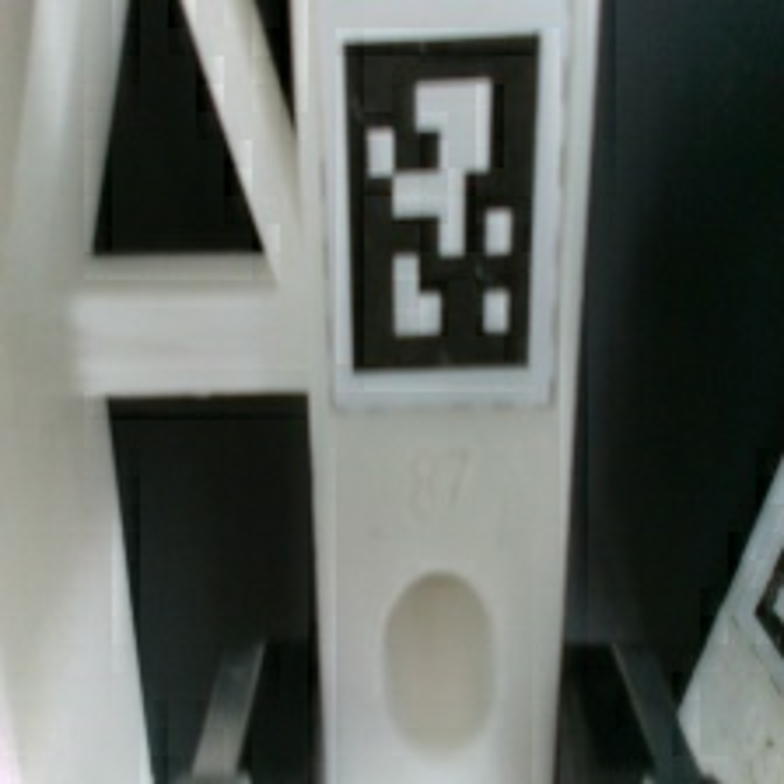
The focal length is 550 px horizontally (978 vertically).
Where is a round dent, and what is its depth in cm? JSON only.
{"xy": [439, 656], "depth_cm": 6.4}
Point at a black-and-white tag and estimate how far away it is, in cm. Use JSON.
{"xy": [446, 211], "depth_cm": 6.0}
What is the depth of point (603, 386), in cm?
9.4
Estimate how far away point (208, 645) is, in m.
0.10
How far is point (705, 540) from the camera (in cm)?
9.9
